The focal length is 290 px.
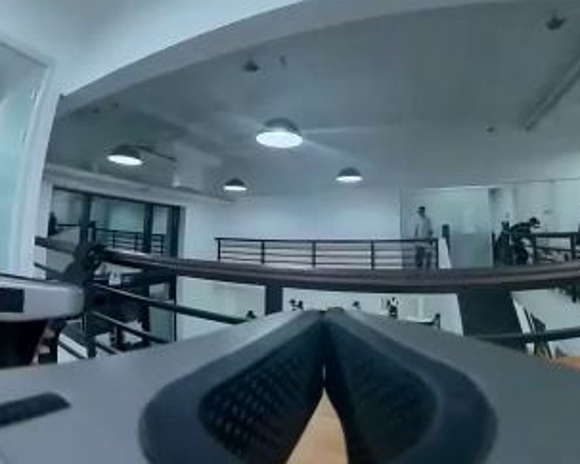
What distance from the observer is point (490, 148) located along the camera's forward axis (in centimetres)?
522.4

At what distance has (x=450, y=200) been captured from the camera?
607.9cm

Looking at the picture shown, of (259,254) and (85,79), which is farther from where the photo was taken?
(259,254)

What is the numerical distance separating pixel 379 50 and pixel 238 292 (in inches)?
259.49

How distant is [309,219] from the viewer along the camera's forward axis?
747.2 centimetres

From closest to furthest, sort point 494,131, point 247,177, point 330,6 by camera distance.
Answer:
point 330,6 → point 494,131 → point 247,177

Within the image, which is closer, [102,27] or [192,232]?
[102,27]

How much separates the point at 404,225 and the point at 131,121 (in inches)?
246.03

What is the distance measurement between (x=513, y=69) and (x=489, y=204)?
339.0 centimetres

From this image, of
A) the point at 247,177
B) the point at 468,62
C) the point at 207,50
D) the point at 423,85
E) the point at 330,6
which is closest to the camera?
the point at 330,6

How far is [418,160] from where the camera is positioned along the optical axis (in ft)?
19.404

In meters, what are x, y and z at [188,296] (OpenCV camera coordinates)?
(-2.609, 1.694, 7.523)

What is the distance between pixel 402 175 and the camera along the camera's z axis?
6.102 meters

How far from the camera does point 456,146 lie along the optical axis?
18.208 ft

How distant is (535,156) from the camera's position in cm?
476.7

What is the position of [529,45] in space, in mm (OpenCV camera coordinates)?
(3163, -2337, 2542)

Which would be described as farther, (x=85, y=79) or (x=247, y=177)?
(x=247, y=177)

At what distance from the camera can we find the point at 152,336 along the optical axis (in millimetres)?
1441

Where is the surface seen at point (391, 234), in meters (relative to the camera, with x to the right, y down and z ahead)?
(2.392, 0.117, 6.675)

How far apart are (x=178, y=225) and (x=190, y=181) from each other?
2.641 meters

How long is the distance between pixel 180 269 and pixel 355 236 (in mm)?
6059

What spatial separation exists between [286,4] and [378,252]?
639.3 centimetres

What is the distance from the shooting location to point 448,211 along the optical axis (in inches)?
240.52
